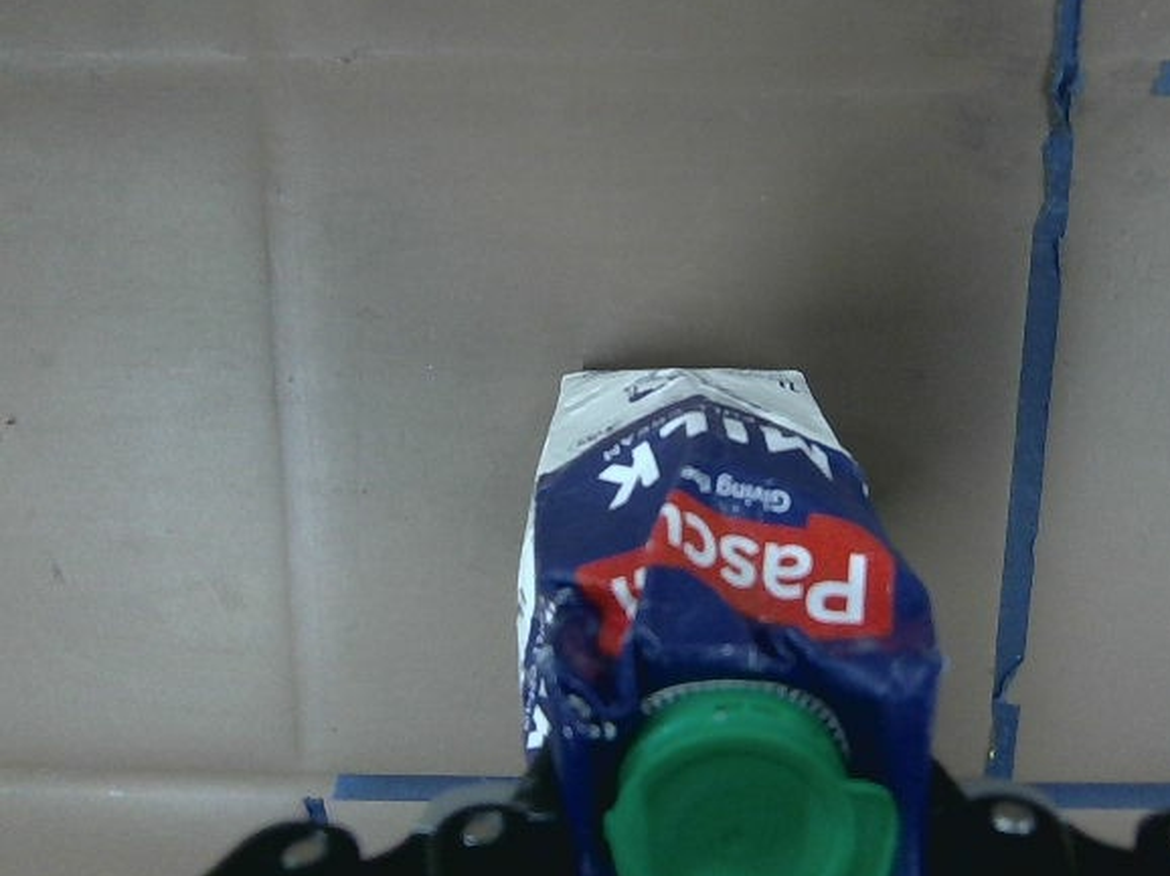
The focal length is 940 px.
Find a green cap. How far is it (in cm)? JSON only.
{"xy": [735, 785], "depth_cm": 10.9}
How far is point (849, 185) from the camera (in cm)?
28.2
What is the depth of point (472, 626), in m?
0.31
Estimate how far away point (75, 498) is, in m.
0.30
